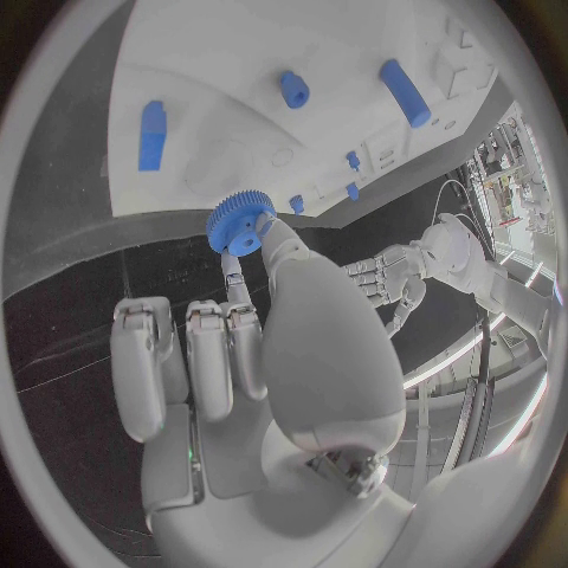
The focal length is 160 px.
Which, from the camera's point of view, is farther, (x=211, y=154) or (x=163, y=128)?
(x=211, y=154)

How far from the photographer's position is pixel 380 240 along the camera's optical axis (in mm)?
839

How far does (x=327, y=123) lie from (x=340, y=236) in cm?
92.1

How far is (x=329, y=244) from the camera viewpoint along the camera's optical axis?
3.238 ft

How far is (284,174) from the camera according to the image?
0.170 metres

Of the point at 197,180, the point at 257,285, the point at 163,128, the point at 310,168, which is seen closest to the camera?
the point at 163,128

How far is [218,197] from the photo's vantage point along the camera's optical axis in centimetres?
16.0

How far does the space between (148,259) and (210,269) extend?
0.272 m

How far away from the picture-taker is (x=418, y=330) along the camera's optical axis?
0.848 m

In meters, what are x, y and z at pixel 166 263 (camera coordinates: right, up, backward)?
(-0.451, 0.069, -0.562)

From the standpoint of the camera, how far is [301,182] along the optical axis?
0.204 meters

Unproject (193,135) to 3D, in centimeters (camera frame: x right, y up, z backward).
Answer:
(-5.4, 7.8, -7.9)

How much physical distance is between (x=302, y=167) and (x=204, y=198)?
0.114m

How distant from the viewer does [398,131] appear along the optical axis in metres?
0.129

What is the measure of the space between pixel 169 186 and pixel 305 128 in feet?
0.395

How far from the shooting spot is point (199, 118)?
0.070 meters

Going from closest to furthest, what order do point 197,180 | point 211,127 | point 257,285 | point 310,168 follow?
point 211,127
point 197,180
point 310,168
point 257,285

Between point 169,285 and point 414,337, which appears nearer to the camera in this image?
point 169,285

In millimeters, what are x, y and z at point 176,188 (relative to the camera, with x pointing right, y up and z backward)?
(-88, 68, -116)

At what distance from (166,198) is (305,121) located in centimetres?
13.1

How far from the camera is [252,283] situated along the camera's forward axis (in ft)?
2.778

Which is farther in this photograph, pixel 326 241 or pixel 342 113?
pixel 326 241

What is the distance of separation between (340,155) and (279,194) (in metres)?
0.092
